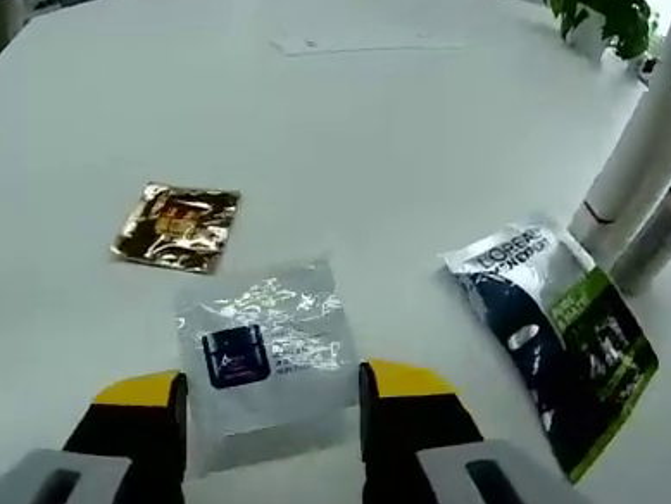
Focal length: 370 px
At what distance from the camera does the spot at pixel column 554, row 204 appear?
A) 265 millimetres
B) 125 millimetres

A)

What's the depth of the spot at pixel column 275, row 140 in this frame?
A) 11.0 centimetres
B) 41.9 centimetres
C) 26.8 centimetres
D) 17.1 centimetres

C)

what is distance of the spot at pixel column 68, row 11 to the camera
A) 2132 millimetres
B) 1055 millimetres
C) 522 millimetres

C)

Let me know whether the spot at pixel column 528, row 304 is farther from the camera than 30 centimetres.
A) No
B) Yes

A)

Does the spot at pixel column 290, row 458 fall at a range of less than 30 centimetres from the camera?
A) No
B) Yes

B)

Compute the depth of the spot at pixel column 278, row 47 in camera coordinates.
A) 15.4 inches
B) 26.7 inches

A)

